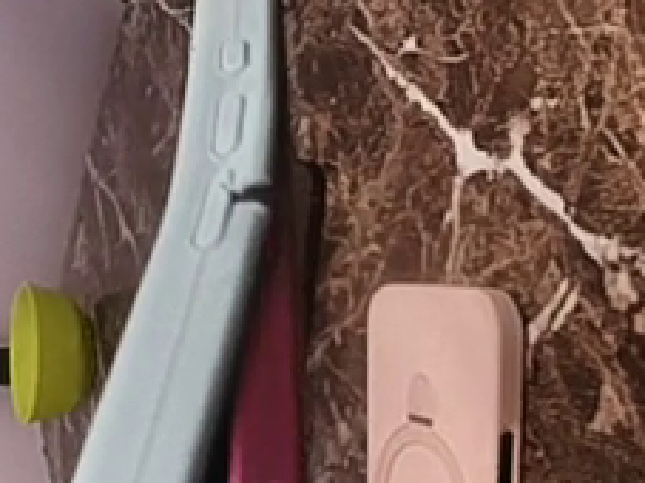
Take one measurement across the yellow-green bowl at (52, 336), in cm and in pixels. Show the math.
Actual span: about 9.8 cm
Edges: (51, 291), (51, 419)
Apparent span = 419 - 291 = 128 px
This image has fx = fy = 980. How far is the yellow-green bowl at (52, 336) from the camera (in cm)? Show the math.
Depth = focal length * actual span / apparent span = 980 * 9.8 / 128 = 75.0 cm
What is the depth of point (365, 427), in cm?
37.8
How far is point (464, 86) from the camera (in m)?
0.324
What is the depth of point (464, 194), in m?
0.324
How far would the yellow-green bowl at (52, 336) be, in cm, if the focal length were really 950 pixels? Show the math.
Depth = focal length * actual span / apparent span = 950 * 9.8 / 128 = 72.7 cm
